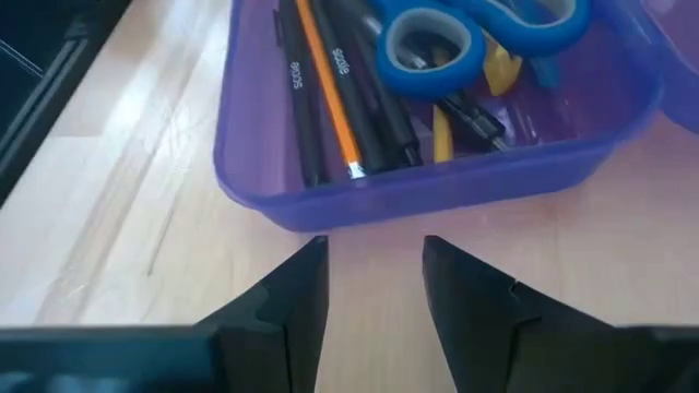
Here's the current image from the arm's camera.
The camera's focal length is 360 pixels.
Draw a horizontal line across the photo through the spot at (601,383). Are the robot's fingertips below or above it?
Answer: above
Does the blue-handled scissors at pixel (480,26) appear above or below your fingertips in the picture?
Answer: above
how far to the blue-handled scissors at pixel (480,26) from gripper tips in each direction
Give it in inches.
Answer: right: 1.4 inches; up: 2.7 inches; forward: 1.8 inches
